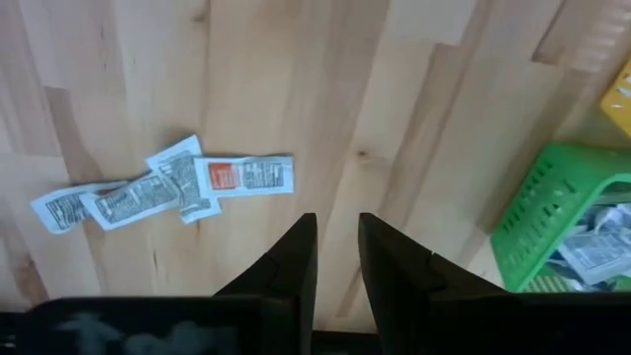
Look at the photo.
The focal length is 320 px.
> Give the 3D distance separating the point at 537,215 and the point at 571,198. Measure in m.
0.027 m
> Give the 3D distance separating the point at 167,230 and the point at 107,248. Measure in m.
0.054 m
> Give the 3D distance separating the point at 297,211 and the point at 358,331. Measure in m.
0.168 m
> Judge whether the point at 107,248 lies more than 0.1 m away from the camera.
yes
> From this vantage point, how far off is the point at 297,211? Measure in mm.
234 mm
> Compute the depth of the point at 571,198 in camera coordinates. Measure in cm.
17.9 cm
